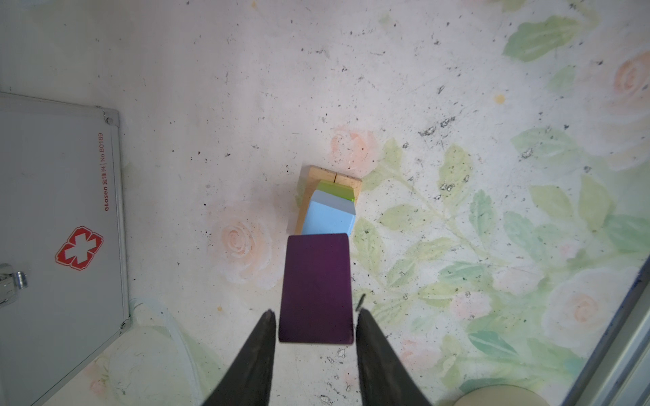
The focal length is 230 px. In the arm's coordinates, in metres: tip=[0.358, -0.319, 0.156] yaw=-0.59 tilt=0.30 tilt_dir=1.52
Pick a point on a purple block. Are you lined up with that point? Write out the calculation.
Purple block: pixel (317, 288)
Where the gripper would land: (315, 327)
Error right in the picture ~ 0.000 m
Error up in the picture ~ 0.016 m
Picture right, in the arm's axes = (cos(yaw), sin(yaw)) = (cos(-0.59), sin(-0.59)) = (0.831, -0.556)
Picture up, in the arm's axes = (-sin(yaw), cos(yaw)) = (0.556, 0.831)
Move = error right * picture right + error up * picture up = 0.000 * (0.831, -0.556) + 0.016 * (0.556, 0.831) = (0.009, 0.013) m
New position = tip + move = (0.358, -0.319) + (0.009, 0.013) = (0.367, -0.306) m
Distance to move = sqrt(0.009**2 + 0.013**2) = 0.016 m
Lined up (within 0.02 m)? 0.016 < 0.02, so yes
